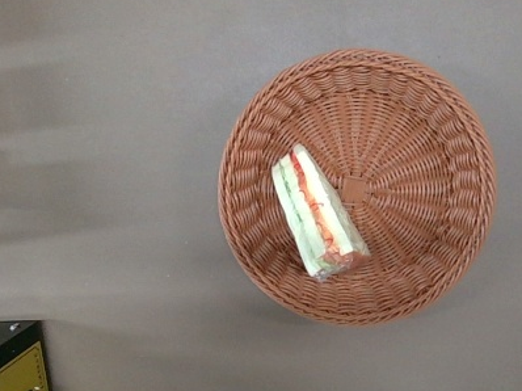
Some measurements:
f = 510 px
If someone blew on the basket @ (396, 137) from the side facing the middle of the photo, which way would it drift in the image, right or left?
right
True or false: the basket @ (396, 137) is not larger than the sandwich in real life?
false
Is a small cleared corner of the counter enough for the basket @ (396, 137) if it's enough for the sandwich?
no
